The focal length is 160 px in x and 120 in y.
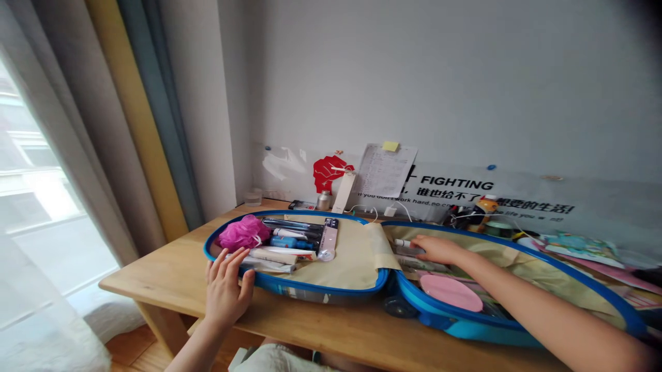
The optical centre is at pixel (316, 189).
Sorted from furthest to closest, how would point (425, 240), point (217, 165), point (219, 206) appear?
point (219, 206) > point (217, 165) > point (425, 240)

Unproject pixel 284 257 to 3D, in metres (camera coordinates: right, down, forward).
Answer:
(-0.075, 0.213, 0.383)

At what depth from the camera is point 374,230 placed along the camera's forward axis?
458 mm

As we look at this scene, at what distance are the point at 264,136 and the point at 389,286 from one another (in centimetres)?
92.3

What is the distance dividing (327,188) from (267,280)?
23.48 inches

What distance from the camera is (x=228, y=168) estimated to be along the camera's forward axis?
69.0 cm

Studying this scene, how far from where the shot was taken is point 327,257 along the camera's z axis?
1.423 feet

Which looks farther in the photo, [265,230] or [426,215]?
[426,215]

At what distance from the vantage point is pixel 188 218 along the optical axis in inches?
28.82

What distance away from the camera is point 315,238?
49.8 centimetres

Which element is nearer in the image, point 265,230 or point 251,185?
point 265,230

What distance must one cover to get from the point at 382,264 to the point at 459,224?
63.6 cm

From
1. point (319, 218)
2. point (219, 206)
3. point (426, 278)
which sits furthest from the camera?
point (219, 206)

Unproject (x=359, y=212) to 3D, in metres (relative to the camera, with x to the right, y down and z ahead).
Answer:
(0.211, 0.154, 0.800)

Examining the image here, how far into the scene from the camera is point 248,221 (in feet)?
1.452

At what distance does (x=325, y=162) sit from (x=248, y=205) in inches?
18.57

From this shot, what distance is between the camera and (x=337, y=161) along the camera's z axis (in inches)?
29.86

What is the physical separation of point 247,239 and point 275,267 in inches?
4.89

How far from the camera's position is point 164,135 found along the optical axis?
0.544 m

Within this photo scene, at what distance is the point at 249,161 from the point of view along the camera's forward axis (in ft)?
2.618

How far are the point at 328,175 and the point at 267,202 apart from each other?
39.8cm

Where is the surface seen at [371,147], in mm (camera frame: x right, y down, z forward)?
(232, -230, 684)

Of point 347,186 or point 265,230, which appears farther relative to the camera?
point 347,186
